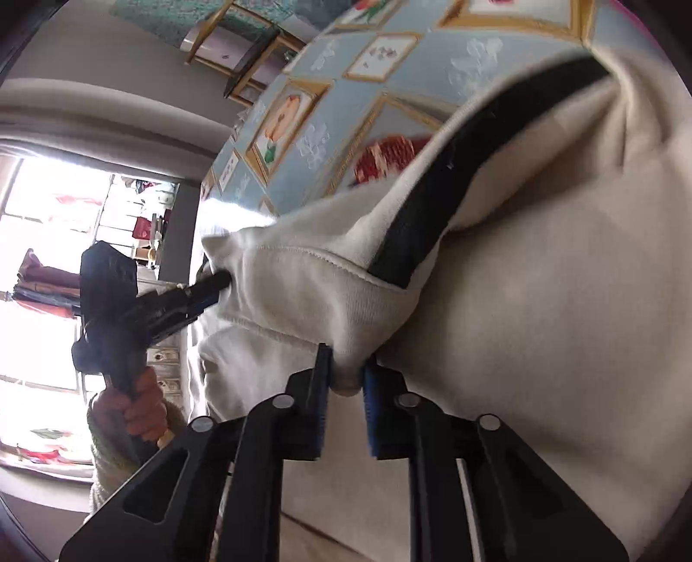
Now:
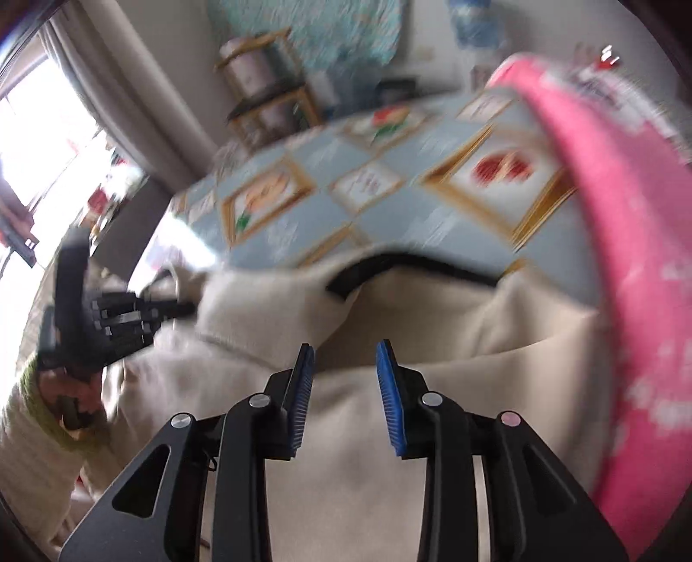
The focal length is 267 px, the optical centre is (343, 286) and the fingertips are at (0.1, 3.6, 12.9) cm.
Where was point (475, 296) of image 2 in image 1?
[599, 96]
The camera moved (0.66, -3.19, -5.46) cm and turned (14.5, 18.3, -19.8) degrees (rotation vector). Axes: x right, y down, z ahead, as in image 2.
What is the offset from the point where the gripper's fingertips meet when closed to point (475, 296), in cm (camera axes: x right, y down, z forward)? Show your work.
In image 1: (599, 96)
Lens distortion: too large to triangulate
Depth ≈ 14.8 cm
Right of the camera ≈ 8.0 cm
Down from the camera ≈ 0.6 cm
From the fingertips = (right, down, depth) − fingertips = (8.0, 0.6, 14.8) − (0.1, 3.6, 12.9) = (7.9, -3.0, 1.9) cm
Between the fingers? no
